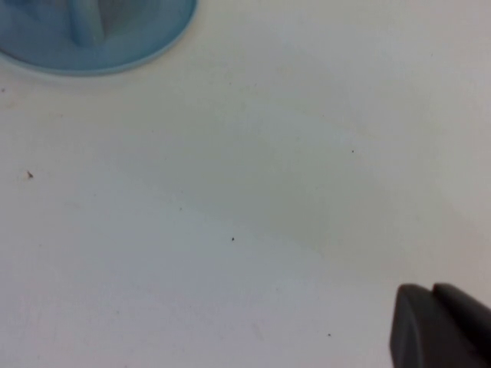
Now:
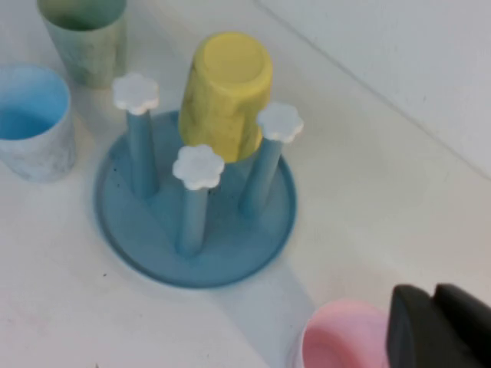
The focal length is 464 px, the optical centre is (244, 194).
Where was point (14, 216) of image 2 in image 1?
out of view
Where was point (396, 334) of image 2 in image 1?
on the gripper
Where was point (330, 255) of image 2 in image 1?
[247, 17]
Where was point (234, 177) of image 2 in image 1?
out of view
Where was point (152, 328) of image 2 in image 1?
[81, 123]
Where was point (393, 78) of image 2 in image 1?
out of view
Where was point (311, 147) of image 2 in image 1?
out of view
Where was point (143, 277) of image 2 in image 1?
[51, 80]
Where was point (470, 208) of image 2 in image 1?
out of view
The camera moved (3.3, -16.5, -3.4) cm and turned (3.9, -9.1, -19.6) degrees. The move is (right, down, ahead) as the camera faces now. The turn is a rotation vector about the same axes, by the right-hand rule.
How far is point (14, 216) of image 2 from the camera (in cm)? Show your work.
Same point in image 1: out of view, so can't triangulate
Estimated depth ≈ 40.8 cm
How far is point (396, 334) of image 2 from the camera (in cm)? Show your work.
Same point in image 1: it moves with the camera, so can't triangulate
Estimated depth ≈ 11.0 cm
